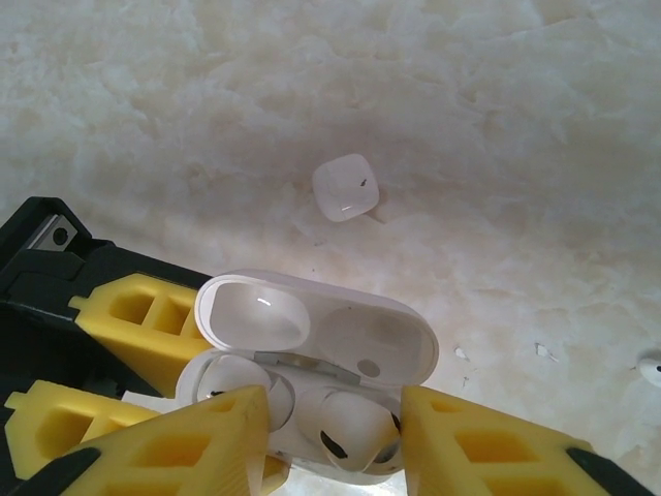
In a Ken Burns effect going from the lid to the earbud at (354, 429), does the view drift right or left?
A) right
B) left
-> A
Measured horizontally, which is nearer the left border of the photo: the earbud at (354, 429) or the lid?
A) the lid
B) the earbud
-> A
